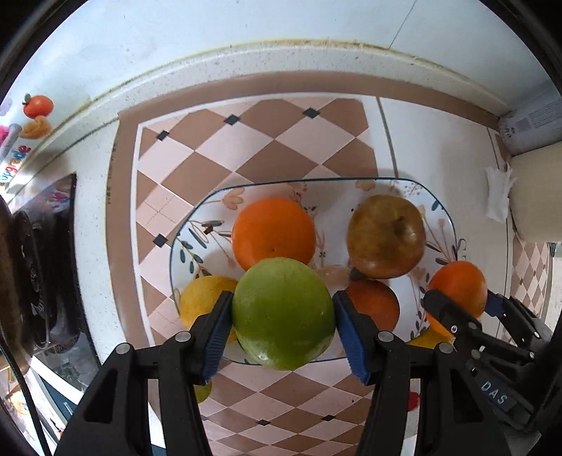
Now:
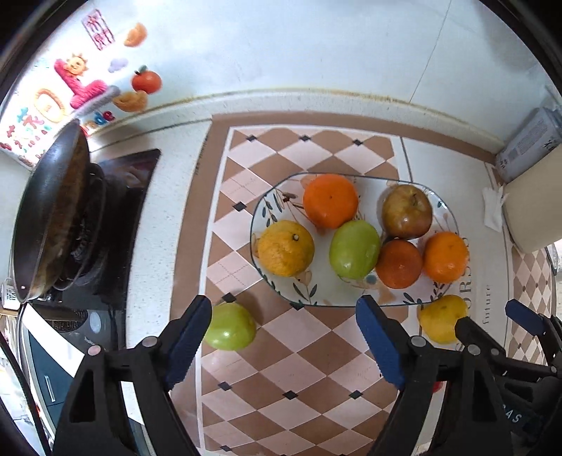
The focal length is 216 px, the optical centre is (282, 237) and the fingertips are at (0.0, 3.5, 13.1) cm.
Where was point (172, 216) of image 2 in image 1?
[101, 259]
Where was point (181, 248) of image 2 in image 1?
[118, 297]
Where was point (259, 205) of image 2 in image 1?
[173, 248]
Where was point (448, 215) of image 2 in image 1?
[445, 220]
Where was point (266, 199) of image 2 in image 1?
[180, 238]
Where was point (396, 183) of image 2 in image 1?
[371, 182]
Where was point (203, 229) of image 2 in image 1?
[131, 274]
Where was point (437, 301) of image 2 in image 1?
[420, 337]
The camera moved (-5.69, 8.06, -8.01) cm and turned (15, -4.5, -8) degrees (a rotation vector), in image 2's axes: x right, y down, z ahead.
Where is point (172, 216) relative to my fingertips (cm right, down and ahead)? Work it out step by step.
In image 1: (101, 259)
Lens distortion: large, but it mostly cancels out here
Without the rotation = (101, 259) rotated by (-15, 4.5, 8) degrees = (116, 291)
Disparity in y = 291 − 216 = 75 px
Pixels from centre = 291 − 237 = 54 px
Depth = (focal length × move down − pixels from centre × move ahead) / disparity = (216 × 8.06 − 54 × (-8.01)) / 75 = (1740.96 − (-432.54)) / 75 = 2173.5 / 75 = 29.0 cm
Right of the camera ≈ -16.4 cm
Down from the camera ≈ -3.2 cm
From the fingertips = (right, down, depth) − fingertips = (-16.4, -3.2, 29.0) − (0.0, 3.5, 13.1) = (-16.4, -6.7, 15.9) cm
Between the fingers? no
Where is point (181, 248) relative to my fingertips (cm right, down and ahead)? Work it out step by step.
In image 1: (118, 297)
Lens distortion: too large to triangulate
Estimated depth ≈ 27.2 cm
Right of the camera ≈ -13.8 cm
Down from the camera ≈ 1.5 cm
From the fingertips = (right, down, depth) − fingertips = (-13.8, 1.5, 27.2) − (0.0, 3.5, 13.1) = (-13.8, -2.0, 14.1) cm
Between the fingers? no
